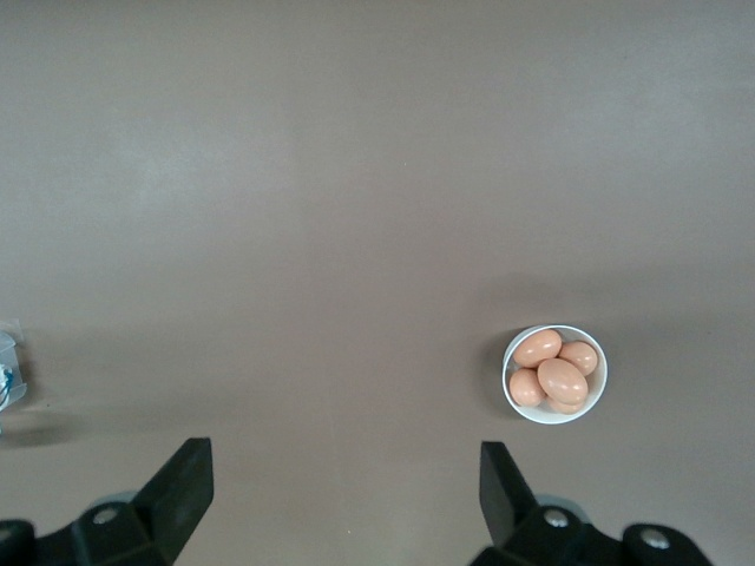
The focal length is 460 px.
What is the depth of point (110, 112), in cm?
51.6
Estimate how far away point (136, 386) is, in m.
0.577
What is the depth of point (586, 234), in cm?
52.9
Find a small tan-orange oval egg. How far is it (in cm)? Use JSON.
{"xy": [540, 347], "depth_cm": 51.7}
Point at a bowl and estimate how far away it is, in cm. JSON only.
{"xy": [540, 413], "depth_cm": 52.7}
